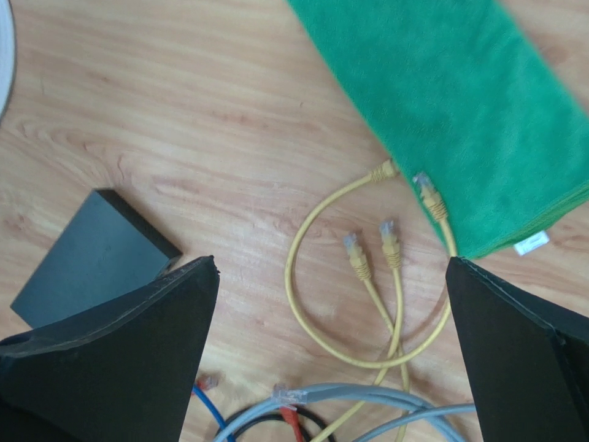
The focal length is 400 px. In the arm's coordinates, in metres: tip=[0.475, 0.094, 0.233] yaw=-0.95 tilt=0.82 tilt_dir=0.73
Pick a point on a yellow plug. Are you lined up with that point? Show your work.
Yellow plug: pixel (358, 261)
Spot straight below the gripper: (362, 223)
Error right in the image ≈ -0.002 m
Error up in the image ≈ -0.033 m
Image right, in the arm's axes = (cos(yaw), sin(yaw)) = (cos(-0.95), sin(-0.95)) = (0.582, -0.813)
Image up, in the arm's axes = (-sin(yaw), cos(yaw)) = (0.813, 0.582)
Move = error right * image right + error up * image up = -0.002 * (0.582, -0.813) + (-0.033) * (0.813, 0.582) = (-0.028, -0.018) m
New position = tip + move = (0.475, 0.094) + (-0.028, -0.018) = (0.447, 0.076) m
Length of the move = sqrt((-0.028)^2 + (-0.018)^2) = 0.033 m
Lined up (within 0.02 m)? 0.033 >= 0.02, so no
